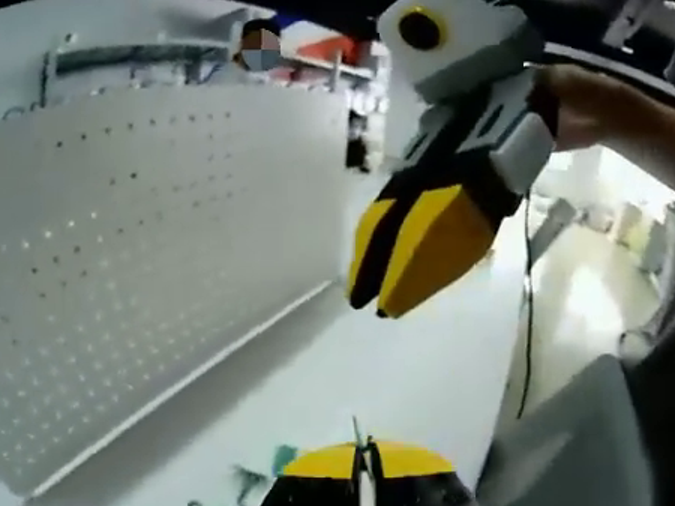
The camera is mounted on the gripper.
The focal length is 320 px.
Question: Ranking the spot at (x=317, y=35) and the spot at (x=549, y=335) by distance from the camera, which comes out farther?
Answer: spot at (x=317, y=35)

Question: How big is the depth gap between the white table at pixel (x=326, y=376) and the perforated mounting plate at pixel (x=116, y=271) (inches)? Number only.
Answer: 5

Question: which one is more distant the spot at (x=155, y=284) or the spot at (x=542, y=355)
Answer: spot at (x=542, y=355)

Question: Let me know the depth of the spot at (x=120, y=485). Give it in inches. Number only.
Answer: 9

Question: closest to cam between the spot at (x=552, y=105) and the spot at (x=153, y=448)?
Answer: spot at (x=552, y=105)

